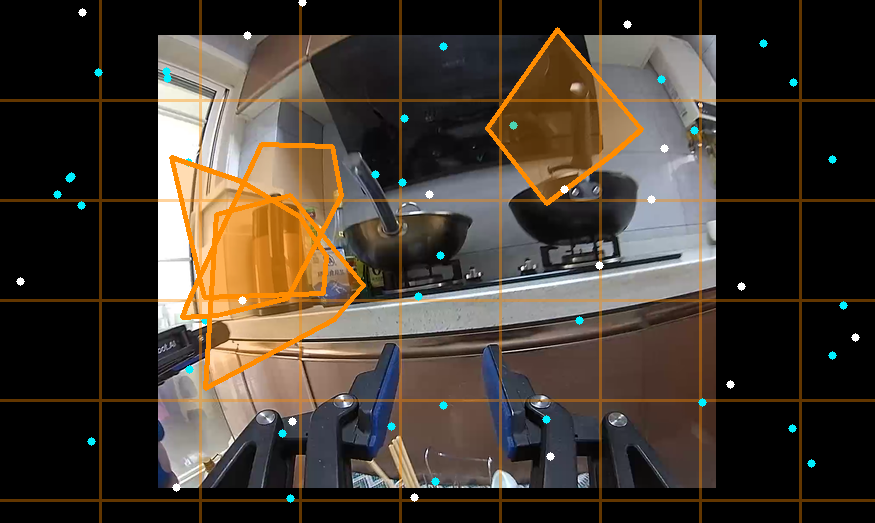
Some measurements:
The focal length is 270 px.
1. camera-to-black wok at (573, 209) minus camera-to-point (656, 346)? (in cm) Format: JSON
{"result_cm": 19.0}
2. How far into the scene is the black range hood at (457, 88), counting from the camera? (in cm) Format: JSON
{"result_cm": 66.1}
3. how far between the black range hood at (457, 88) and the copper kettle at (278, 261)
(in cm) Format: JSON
{"result_cm": 66.1}
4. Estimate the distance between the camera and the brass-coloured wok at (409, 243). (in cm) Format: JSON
{"result_cm": 58.5}
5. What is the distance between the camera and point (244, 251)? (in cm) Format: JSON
{"result_cm": 55.9}
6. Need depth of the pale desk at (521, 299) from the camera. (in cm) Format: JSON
{"result_cm": 31.7}
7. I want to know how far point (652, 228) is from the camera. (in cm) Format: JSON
{"result_cm": 74.2}
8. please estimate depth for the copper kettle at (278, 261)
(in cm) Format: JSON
{"result_cm": 49.5}
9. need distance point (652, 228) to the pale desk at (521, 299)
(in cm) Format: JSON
{"result_cm": 83.4}
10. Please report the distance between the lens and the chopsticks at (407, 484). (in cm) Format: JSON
{"result_cm": 23.4}
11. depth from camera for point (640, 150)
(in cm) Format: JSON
{"result_cm": 74.7}
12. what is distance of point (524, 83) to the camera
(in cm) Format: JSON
{"result_cm": 61.7}
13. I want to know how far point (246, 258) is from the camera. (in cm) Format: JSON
{"result_cm": 56.3}
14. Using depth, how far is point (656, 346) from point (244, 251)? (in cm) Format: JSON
{"result_cm": 88.0}
